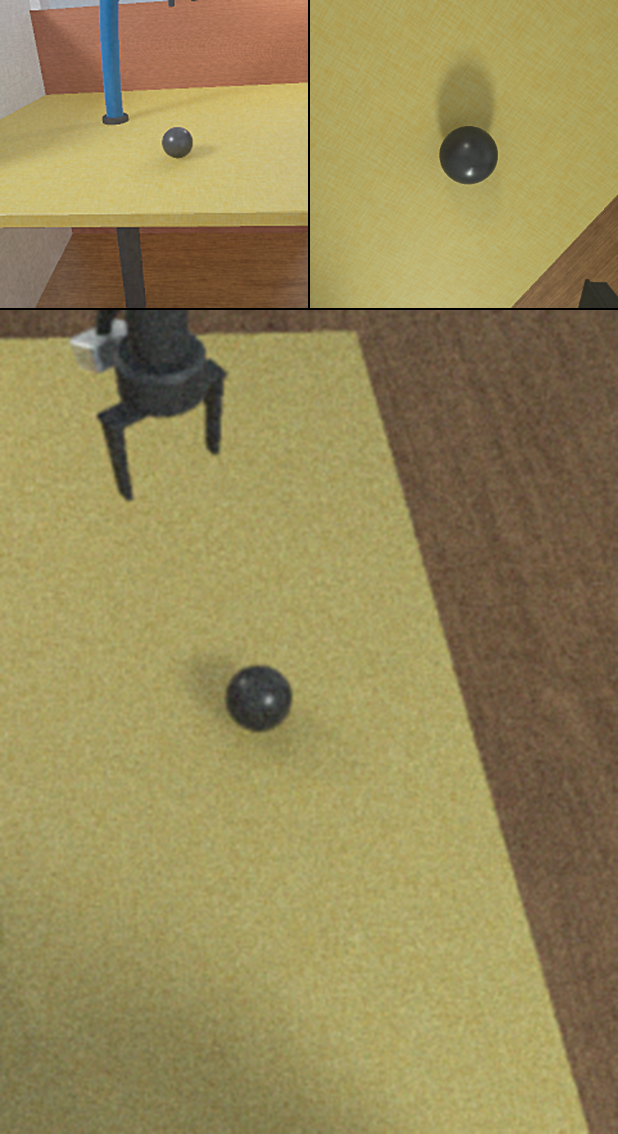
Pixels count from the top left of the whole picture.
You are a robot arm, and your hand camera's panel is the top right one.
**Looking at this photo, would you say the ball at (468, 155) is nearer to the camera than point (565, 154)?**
yes

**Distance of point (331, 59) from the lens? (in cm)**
37.1 cm

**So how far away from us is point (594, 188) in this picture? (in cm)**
48.1 cm

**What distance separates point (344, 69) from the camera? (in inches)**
14.8 in

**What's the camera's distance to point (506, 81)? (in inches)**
16.2 in

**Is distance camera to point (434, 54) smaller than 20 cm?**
no

